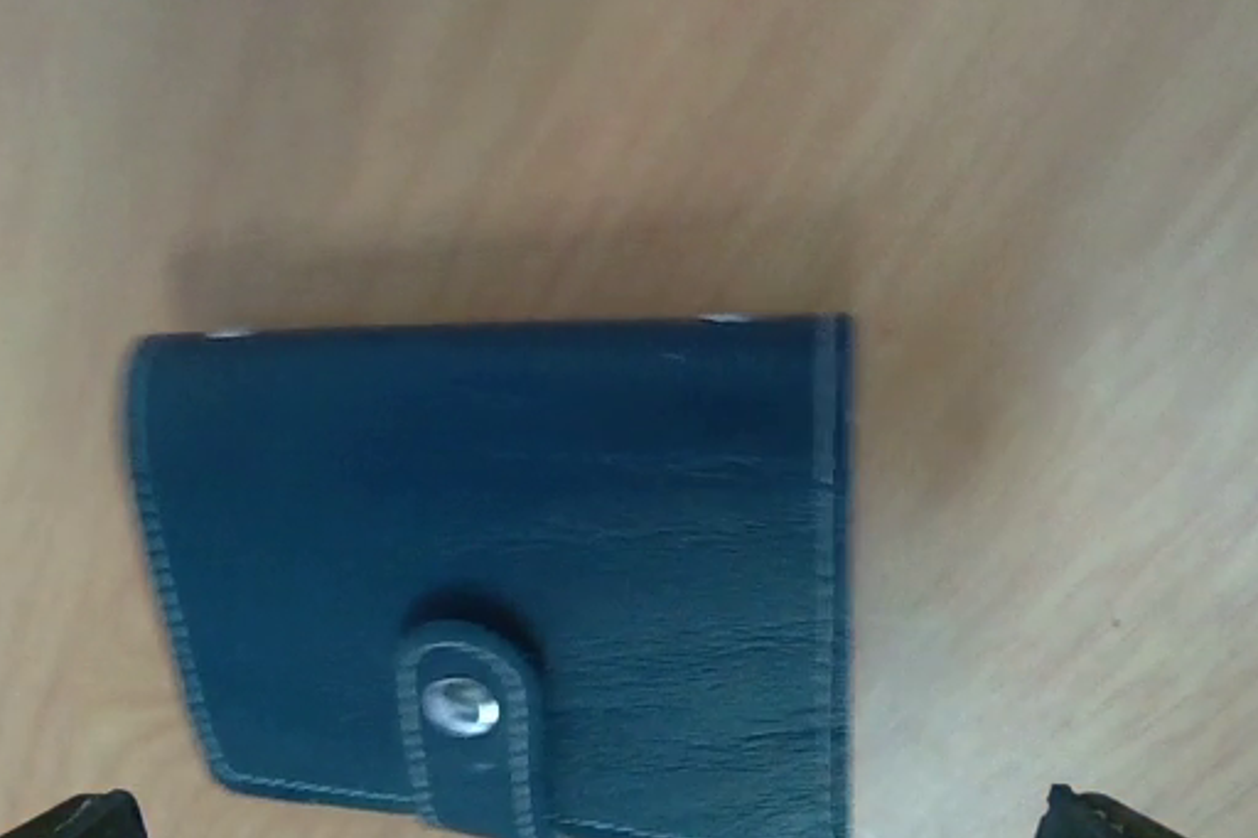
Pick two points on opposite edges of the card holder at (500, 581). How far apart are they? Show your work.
Physical span ≈ 7.3 cm
Edge pixels: (488, 328), (488, 836)
Apparent span = 836 - 328 = 508 px
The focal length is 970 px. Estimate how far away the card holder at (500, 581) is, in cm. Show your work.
Depth = focal length · physical span / apparent span = 970 · 7.3 / 508 = 13.9 cm
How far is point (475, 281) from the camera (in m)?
0.139
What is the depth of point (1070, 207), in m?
0.116
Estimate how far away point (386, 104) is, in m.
0.134
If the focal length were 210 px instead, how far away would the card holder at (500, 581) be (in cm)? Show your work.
Depth = focal length · physical span / apparent span = 210 · 7.3 / 508 = 3.0 cm
